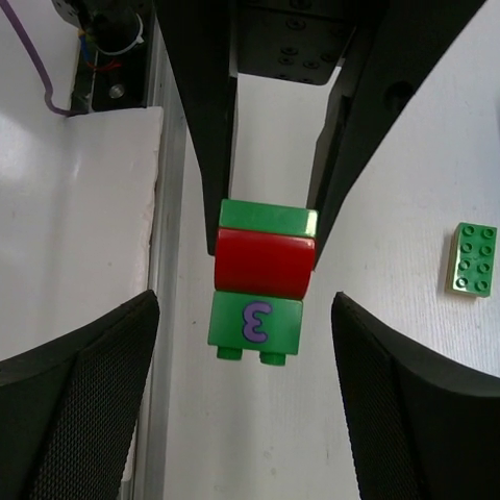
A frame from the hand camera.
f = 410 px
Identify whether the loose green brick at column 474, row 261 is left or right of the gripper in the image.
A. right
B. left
A
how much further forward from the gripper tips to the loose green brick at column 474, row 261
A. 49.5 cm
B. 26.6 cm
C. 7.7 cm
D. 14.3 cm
D
